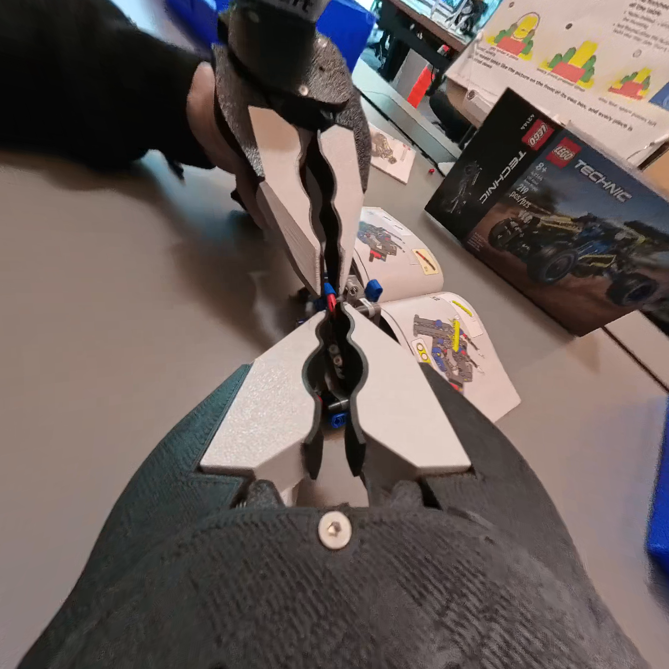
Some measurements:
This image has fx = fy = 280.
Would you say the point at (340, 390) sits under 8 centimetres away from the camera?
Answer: Nope
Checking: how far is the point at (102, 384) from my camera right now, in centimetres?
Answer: Looks like 14.3 centimetres.
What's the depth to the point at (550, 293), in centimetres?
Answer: Roughly 34.3 centimetres.
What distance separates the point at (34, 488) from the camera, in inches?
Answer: Somewhere near 4.6 inches.
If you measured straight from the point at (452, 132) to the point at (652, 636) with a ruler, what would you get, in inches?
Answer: Best guess: 93.1 inches.
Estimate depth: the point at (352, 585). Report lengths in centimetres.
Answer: About 4.3 centimetres from the camera.
